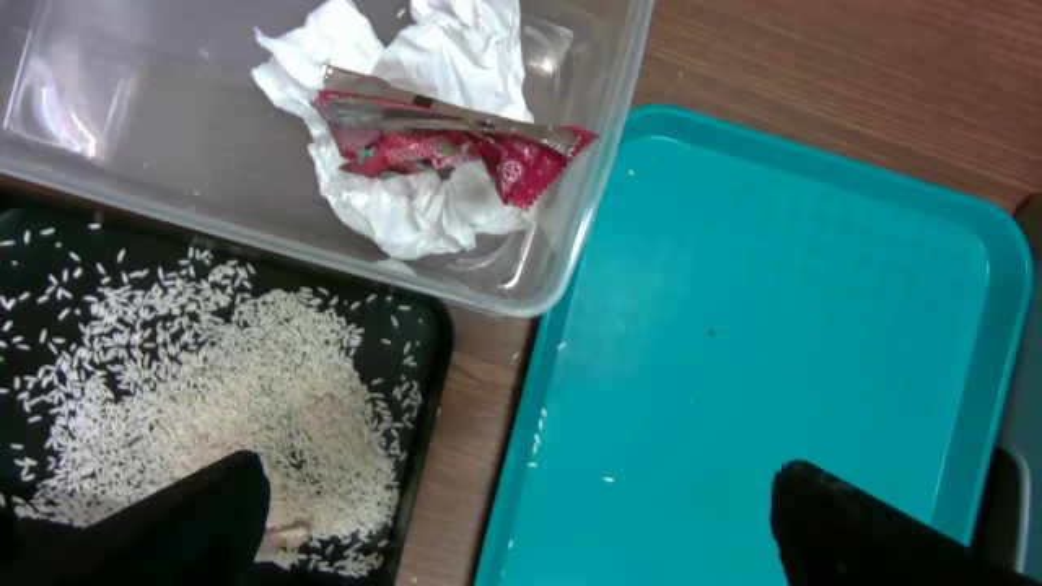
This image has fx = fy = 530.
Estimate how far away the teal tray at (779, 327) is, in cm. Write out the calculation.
Real span: about 30.2 cm
Edges: (540, 337), (991, 453)
Span in the image = sqrt((991 - 540)^2 + (453 - 337)^2) = 466 px
Depth = focal length * real span / span in the image = 530 * 30.2 / 466 = 34.3 cm
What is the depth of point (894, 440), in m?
0.344
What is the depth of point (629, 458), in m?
0.326
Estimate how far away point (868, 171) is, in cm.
33.0
